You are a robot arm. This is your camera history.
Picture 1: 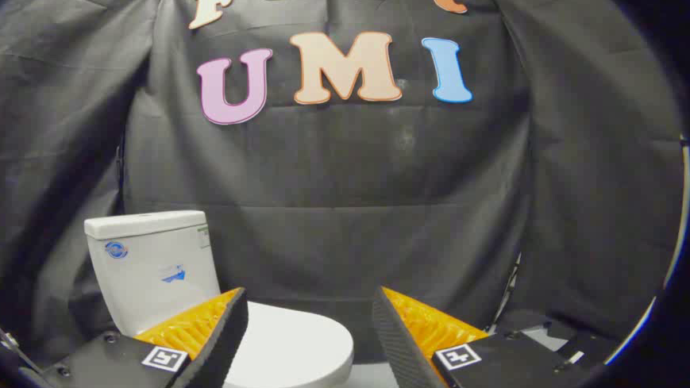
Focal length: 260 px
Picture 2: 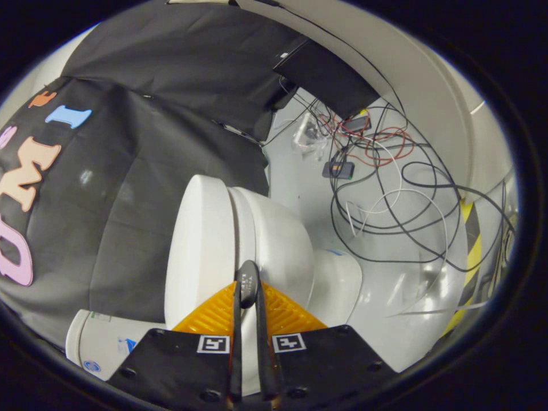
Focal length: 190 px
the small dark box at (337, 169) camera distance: 20.7 in.
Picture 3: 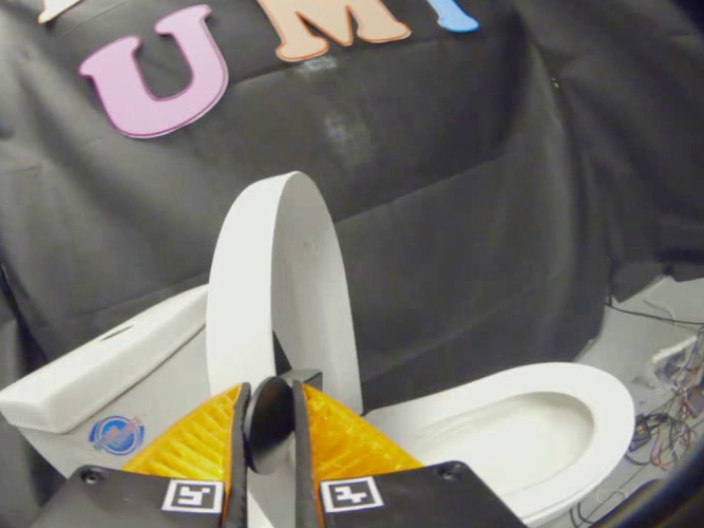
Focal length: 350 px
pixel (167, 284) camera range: 22.0 in.
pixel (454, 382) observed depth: 30.8 in.
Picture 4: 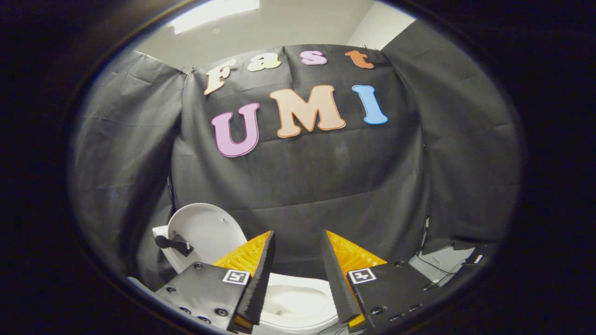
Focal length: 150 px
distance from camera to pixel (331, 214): 27.8 in.
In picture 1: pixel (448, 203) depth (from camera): 32.7 in.
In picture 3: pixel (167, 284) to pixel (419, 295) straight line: 19.8 in.
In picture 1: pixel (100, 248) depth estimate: 12.2 in.
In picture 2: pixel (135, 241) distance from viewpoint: 20.0 in.
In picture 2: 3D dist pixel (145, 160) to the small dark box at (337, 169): 29.1 in.
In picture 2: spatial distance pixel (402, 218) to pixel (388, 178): 4.5 in.
